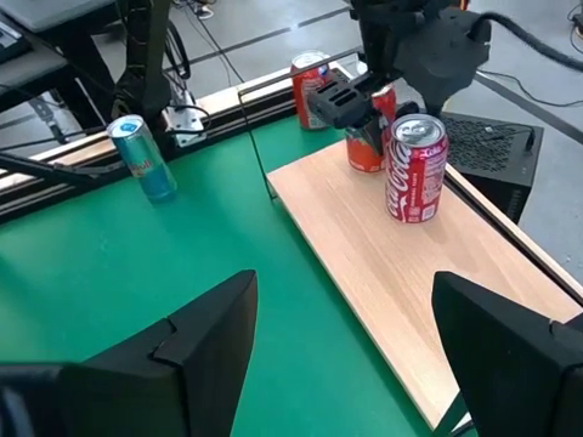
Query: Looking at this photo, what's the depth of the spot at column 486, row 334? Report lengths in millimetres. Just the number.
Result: 79
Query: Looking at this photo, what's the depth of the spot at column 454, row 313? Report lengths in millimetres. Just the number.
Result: 94
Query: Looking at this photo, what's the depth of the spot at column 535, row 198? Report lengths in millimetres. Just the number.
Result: 1580
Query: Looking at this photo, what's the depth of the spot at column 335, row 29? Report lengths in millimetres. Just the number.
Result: 2985
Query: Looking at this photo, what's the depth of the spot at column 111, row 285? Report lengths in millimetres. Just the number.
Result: 559
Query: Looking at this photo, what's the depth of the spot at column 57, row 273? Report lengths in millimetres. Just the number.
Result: 590
